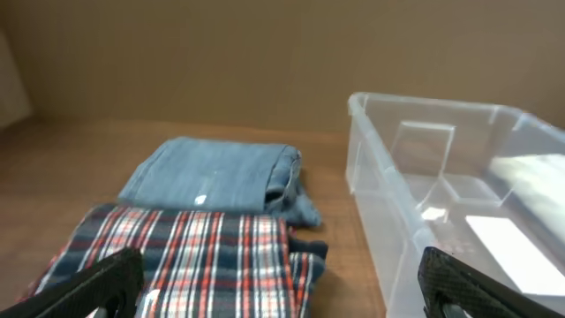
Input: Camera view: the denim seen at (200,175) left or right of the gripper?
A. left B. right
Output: A
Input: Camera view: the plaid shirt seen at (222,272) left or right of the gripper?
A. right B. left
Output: B
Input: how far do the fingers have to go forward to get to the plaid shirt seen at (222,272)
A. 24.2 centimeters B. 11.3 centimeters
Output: B
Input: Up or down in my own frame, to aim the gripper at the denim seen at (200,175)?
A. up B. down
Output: B
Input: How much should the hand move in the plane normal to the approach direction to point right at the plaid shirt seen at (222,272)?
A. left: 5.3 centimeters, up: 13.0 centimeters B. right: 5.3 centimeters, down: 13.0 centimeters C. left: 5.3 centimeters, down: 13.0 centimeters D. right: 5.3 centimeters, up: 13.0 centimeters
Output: C
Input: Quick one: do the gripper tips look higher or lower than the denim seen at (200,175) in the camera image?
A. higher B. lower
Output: B
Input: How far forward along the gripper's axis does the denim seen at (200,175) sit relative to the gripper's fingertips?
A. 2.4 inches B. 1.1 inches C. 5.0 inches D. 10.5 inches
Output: D
